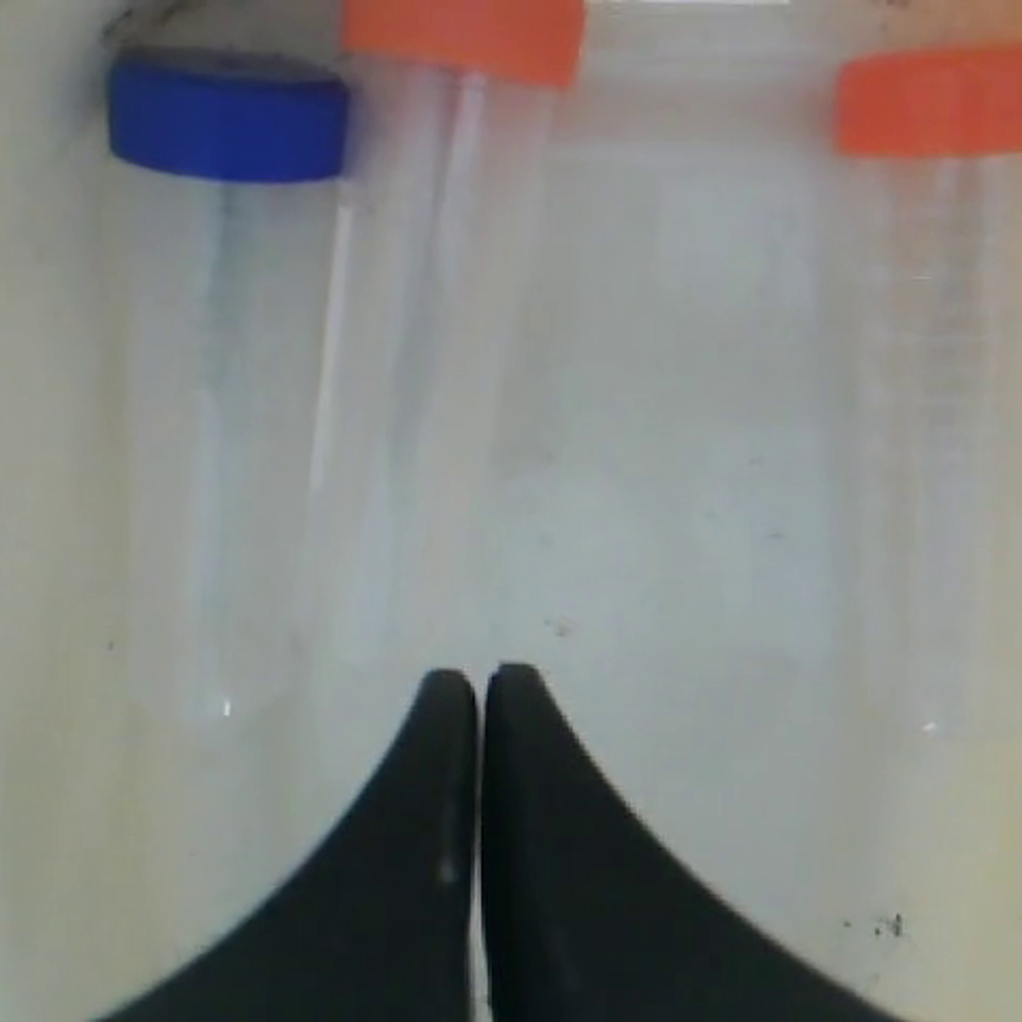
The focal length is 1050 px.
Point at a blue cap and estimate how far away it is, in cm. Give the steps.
Position in the image: (216, 116)
Edges: (109, 105), (346, 127)
Span in the image = sqrt((346 - 109)^2 + (127 - 105)^2) = 238 px
Actual span ≈ 3.2 cm
Distance = focal length * actual span / span in the image = 1050 * 3.2 / 238 = 14.1 cm
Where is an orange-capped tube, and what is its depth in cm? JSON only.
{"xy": [959, 139], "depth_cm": 13.8}
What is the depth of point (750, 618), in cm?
18.7
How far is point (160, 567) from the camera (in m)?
0.19
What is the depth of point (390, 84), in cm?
16.4
